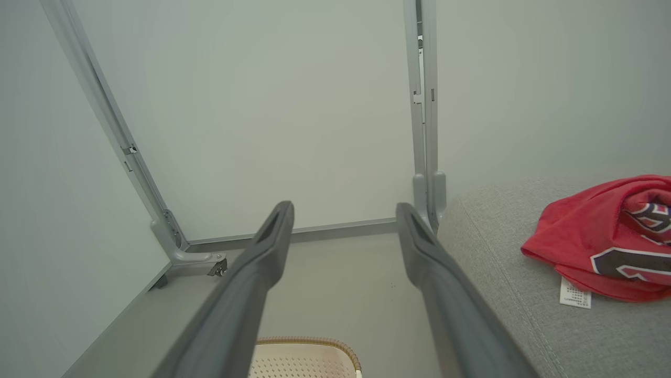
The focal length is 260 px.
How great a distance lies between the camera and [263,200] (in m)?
0.948

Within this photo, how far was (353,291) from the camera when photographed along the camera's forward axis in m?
0.755

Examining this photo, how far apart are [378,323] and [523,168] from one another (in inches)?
26.01

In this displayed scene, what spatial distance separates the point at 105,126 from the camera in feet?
2.492

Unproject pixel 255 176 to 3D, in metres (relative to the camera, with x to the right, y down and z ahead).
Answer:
(-0.284, -0.039, 0.909)

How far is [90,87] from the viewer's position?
731mm

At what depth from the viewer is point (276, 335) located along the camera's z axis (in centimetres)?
67.2

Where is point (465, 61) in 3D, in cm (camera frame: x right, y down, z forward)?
(36.7, -35.6, 70.8)

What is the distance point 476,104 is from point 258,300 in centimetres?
85.4

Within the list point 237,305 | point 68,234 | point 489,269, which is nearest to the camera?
point 237,305

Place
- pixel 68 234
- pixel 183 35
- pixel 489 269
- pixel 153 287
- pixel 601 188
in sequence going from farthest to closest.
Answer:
1. pixel 153 287
2. pixel 183 35
3. pixel 68 234
4. pixel 489 269
5. pixel 601 188

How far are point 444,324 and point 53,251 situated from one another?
2.904 feet

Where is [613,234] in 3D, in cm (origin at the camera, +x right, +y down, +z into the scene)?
(24.8, 4.2, 21.5)

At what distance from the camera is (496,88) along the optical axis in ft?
2.382

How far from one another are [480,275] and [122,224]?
3.120 feet

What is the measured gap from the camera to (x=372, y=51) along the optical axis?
72.4cm

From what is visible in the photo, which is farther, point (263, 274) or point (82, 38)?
point (82, 38)

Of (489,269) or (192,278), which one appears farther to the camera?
(192,278)

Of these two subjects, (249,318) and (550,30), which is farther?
(550,30)

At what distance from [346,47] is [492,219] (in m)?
0.595

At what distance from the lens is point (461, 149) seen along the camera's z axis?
2.648 ft

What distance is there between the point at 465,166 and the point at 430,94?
0.263 m

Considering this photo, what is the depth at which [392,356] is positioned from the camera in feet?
1.847
